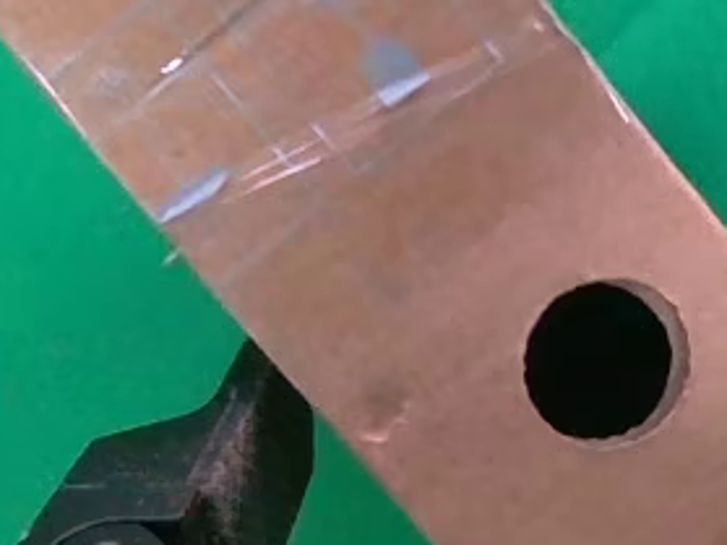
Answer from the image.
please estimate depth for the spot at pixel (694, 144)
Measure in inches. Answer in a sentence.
Measured from the camera, the spot at pixel (694, 144) is 14.1 inches away.
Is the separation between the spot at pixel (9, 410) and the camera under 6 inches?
No.
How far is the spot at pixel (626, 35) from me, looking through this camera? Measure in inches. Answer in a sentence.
The distance from the camera to the spot at pixel (626, 35) is 14.1 inches.
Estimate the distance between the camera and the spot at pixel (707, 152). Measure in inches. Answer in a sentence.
In camera coordinates, the spot at pixel (707, 152) has a depth of 14.2 inches.
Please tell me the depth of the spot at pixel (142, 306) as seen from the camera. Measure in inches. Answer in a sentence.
From the look of it, the spot at pixel (142, 306) is 14.7 inches from the camera.
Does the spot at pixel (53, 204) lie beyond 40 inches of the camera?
No.
